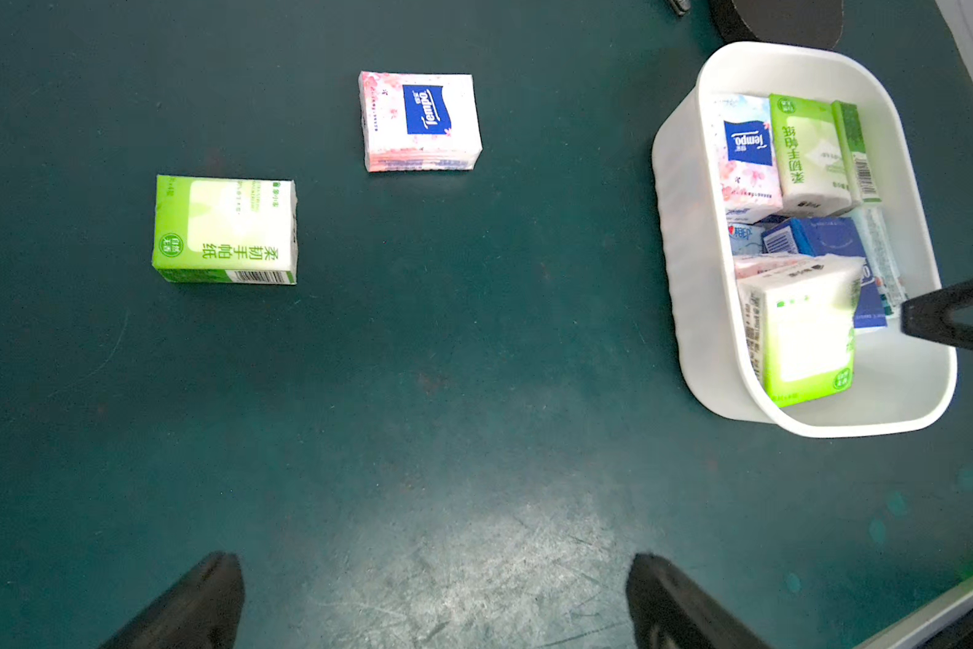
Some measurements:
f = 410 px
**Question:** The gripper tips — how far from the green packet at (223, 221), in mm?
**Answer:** 214 millimeters

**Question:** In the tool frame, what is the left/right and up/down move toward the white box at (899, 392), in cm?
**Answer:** 32.2 centimeters to the right / 6.7 centimeters down

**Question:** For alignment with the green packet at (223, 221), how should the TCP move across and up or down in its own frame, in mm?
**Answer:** 119 millimeters to the left / 44 millimeters up

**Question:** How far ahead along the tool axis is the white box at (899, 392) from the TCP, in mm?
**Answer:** 181 millimeters

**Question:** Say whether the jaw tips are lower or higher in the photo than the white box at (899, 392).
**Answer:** lower

